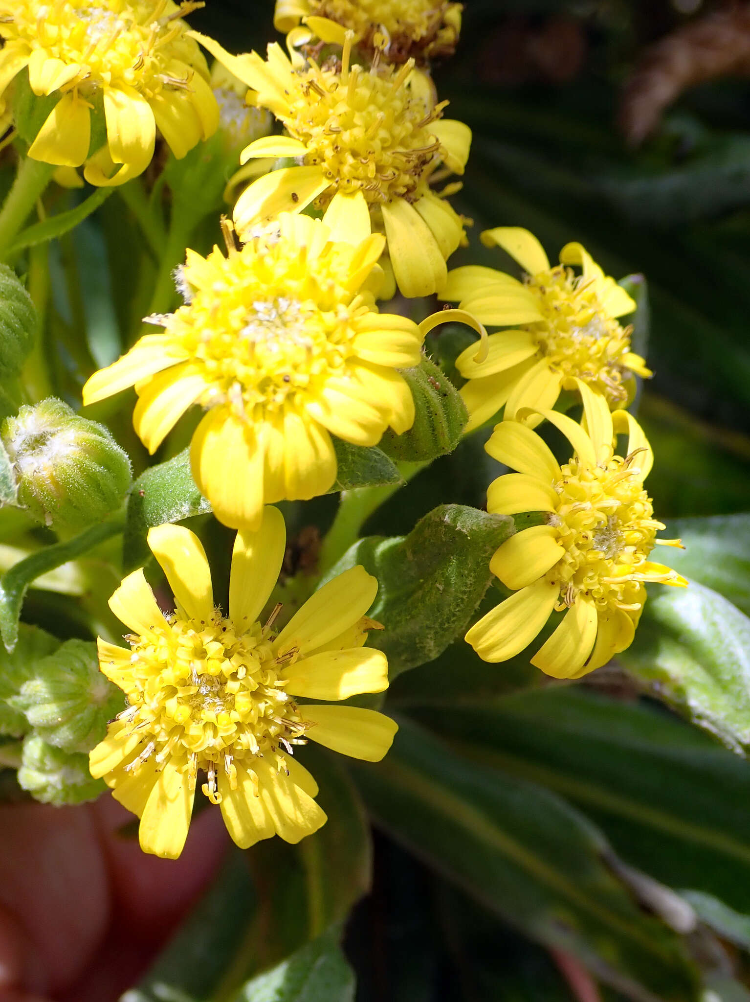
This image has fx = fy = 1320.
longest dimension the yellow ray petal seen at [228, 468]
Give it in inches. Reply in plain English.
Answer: About 0.5 in, I think.
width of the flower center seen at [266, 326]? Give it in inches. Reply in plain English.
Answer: I'd estimate 0.8 in.
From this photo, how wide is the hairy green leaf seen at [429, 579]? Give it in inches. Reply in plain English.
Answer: It's about 0.6 in across.
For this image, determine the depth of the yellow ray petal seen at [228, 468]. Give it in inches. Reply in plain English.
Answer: It's about 5.3 in away.
